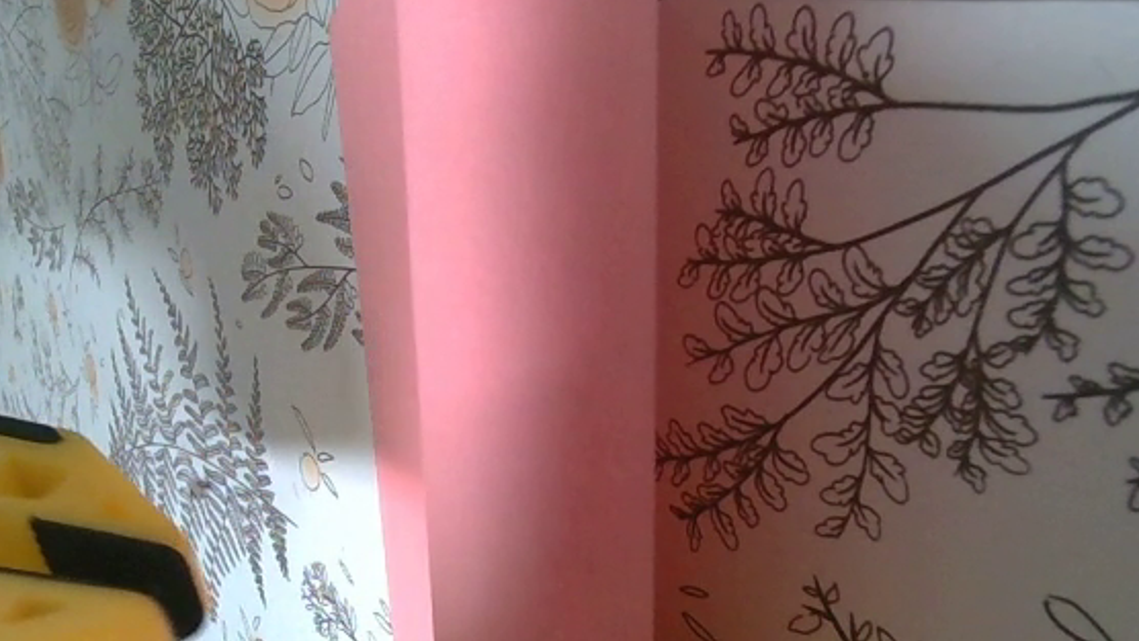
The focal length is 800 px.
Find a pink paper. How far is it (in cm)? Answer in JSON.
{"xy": [525, 25], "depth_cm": 4.8}
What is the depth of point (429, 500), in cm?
5.6
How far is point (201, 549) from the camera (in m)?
0.224
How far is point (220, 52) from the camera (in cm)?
16.2
